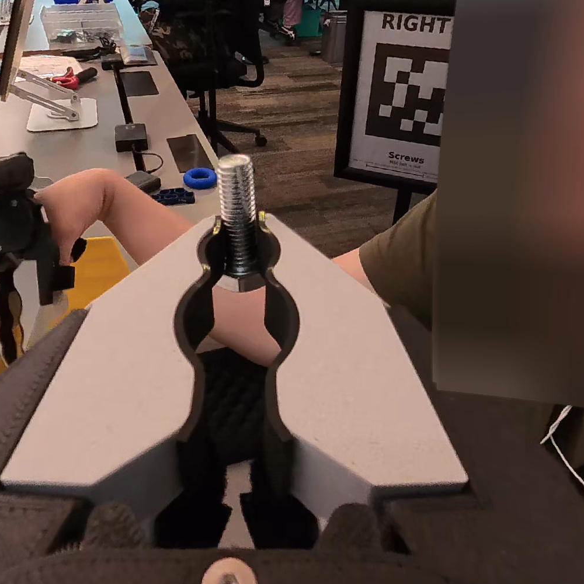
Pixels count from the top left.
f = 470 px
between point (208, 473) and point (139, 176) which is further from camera Point (139, 176).
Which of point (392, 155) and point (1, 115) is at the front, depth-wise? Point (392, 155).
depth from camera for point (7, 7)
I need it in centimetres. 185.2cm.
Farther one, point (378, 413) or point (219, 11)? Point (219, 11).
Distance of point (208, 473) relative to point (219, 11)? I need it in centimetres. 203.1cm.
